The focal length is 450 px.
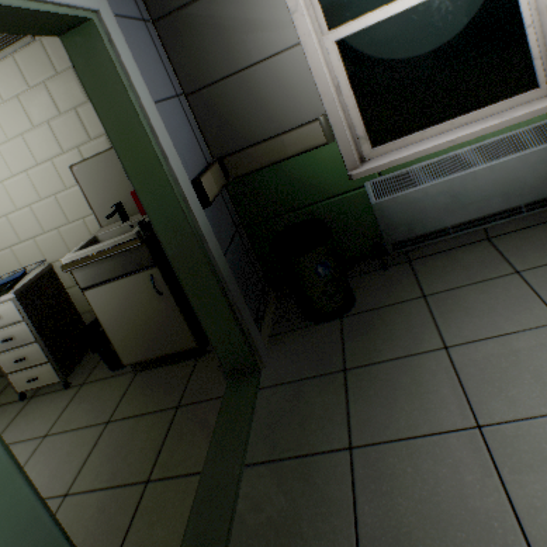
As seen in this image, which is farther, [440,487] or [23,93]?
[23,93]

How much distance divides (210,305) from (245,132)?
120cm

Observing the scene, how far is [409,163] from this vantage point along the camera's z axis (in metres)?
2.92

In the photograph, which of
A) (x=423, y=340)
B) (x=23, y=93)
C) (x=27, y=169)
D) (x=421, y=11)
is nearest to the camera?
(x=423, y=340)

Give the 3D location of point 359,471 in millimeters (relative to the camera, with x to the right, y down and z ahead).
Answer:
(319, 754, 1908)

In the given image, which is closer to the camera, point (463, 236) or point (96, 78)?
point (96, 78)

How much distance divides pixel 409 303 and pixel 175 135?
5.53 ft

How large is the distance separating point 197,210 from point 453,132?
5.50 ft

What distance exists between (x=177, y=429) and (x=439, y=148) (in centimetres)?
223

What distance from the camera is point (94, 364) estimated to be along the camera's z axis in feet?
11.9

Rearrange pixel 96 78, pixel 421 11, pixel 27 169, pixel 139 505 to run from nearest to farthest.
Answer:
pixel 96 78
pixel 139 505
pixel 421 11
pixel 27 169

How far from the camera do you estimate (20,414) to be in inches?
132

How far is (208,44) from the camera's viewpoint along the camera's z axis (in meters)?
2.68

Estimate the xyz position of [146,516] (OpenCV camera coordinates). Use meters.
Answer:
(-0.57, 1.05, 2.08)

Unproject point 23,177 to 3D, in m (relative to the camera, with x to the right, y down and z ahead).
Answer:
(-1.93, -0.74, 3.21)

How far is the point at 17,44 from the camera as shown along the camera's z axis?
2754 millimetres

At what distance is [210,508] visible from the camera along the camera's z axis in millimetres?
1966

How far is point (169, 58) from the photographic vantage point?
2.73 metres

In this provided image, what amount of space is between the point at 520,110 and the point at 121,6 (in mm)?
2386

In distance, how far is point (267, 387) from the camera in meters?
2.57

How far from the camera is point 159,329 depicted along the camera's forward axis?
300 cm

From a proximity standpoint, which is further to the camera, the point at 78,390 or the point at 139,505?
the point at 78,390

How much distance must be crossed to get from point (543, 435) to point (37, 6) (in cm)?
240
